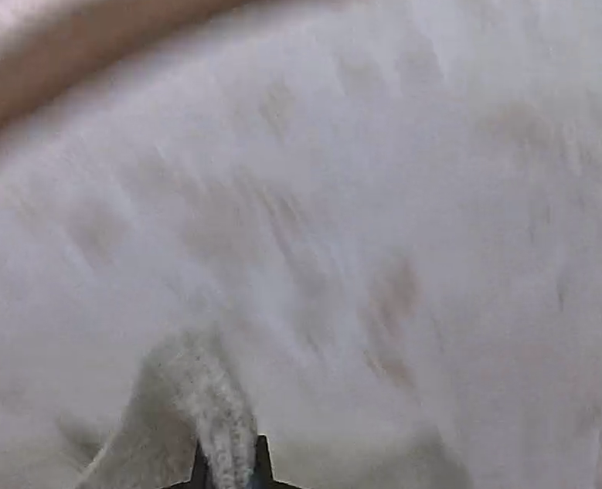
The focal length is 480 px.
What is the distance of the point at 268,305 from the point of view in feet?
0.950

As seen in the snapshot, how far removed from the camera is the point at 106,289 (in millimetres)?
347

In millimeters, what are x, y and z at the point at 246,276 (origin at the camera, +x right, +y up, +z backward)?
(-36, -21, -312)

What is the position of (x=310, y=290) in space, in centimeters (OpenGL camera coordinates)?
(0.6, -2.8, -28.8)

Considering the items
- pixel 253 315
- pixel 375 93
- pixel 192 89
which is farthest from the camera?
pixel 192 89

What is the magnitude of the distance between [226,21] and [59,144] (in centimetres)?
33.4

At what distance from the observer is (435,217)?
0.300 meters

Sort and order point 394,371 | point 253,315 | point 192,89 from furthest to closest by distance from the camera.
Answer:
point 192,89 > point 253,315 > point 394,371

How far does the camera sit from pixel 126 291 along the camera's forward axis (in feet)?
1.111

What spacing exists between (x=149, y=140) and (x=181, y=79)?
6.06 inches

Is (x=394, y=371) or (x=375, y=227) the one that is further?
(x=375, y=227)

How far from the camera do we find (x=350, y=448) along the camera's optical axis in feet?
0.694

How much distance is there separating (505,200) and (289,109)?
0.233 m

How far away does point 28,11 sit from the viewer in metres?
0.641

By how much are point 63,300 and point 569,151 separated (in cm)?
41.6

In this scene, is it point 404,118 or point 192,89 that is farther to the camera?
point 192,89

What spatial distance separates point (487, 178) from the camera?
1.026 ft

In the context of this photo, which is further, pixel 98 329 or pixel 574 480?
pixel 98 329

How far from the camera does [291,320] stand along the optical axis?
0.277 metres

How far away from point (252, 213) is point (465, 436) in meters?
0.222

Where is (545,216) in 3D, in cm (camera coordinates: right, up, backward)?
(15.6, 2.3, -27.5)

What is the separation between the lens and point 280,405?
23.9 cm

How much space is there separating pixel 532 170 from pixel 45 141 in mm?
655
